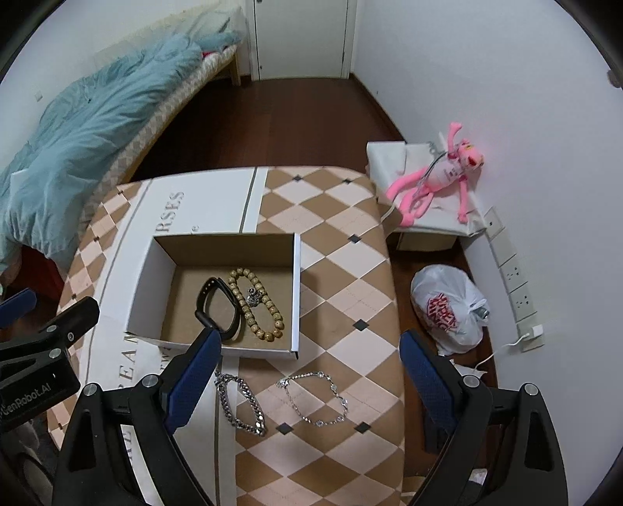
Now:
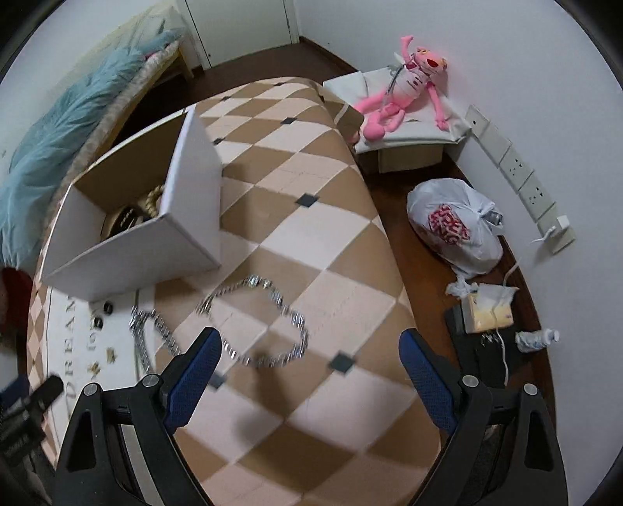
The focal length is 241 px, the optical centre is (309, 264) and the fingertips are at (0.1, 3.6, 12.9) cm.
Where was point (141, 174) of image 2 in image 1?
[229, 255]
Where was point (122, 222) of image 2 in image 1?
[204, 290]
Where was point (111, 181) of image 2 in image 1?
[196, 249]
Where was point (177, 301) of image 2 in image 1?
[260, 374]
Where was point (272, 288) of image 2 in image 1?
[331, 381]
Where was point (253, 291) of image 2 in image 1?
[318, 380]
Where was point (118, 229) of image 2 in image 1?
[202, 298]
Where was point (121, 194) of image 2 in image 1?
[201, 260]
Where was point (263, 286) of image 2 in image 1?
[326, 379]
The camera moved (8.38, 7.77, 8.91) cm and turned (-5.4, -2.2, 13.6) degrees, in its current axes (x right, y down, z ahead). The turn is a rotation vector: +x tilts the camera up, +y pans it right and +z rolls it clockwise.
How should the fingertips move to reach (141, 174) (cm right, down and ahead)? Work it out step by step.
Match in image 1: (229, 255)
Lens distortion: too large to triangulate
Estimated depth ~ 19.1 cm
Right of the camera ~ -17.4 cm
Down from the camera ~ -9.3 cm
Offset = (right, down, depth) - fingertips = (-17.4, -9.3, 19.1) - (0.1, 3.6, 12.9) = (-17.5, -12.9, 6.2) cm
Between the fingers? no
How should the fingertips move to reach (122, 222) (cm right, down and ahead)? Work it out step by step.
Match in image 1: (204, 290)
Lens distortion: too large to triangulate
Estimated depth ~ 18.6 cm
Right of the camera ~ -19.0 cm
Down from the camera ~ -4.3 cm
Offset = (right, down, depth) - fingertips = (-19.0, -4.3, 18.6) - (0.1, 3.6, 12.9) = (-19.1, -7.9, 5.7) cm
Between the fingers? no
